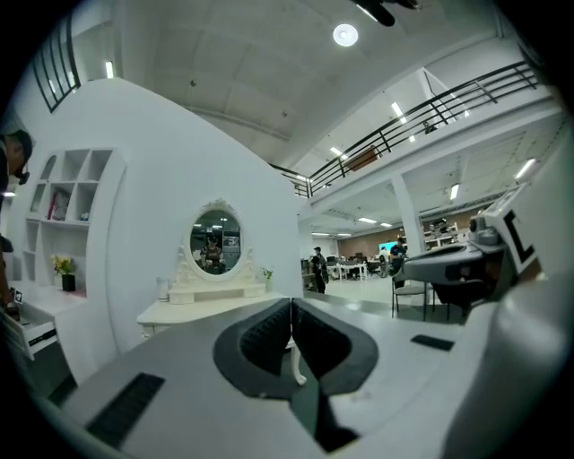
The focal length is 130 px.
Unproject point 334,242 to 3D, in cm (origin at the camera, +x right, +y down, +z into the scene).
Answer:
(215.8, 57.2, 595.2)

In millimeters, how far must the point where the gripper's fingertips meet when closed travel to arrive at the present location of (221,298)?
1096

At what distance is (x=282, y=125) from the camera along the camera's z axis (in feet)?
14.820

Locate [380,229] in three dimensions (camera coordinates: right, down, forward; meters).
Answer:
(4.280, -0.048, 5.486)

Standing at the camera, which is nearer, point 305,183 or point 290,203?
point 290,203

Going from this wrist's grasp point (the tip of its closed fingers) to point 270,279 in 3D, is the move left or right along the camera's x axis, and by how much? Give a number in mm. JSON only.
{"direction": "left", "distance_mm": 168}

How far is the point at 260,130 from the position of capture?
469.1cm

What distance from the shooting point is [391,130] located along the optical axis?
7.386 ft

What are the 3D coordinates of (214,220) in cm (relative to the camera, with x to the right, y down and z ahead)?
(-65.6, -9.0, 111.6)

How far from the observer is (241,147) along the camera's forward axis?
1426 mm

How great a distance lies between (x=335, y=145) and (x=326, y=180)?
255.3cm

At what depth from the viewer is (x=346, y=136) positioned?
179.10 inches

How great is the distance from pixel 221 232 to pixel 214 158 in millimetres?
792

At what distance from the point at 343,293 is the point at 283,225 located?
315.9 centimetres

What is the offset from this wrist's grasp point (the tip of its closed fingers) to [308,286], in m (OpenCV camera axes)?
(0.706, 1.865, 4.219)

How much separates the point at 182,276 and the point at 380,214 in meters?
6.195

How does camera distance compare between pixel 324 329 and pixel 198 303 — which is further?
pixel 198 303

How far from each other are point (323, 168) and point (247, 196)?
3400 mm

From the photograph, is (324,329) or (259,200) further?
(259,200)

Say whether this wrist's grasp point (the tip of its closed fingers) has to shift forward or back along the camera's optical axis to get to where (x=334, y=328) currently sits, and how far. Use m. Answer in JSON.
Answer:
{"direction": "back", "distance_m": 0.049}

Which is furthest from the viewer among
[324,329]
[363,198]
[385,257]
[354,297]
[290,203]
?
[385,257]

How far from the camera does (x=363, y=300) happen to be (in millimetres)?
2568

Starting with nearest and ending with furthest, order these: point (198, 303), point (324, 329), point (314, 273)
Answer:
point (324, 329) < point (198, 303) < point (314, 273)

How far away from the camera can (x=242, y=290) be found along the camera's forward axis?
99.1cm

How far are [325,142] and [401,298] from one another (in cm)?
591.1

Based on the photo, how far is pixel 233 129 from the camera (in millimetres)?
4451

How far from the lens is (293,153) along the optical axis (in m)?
5.298
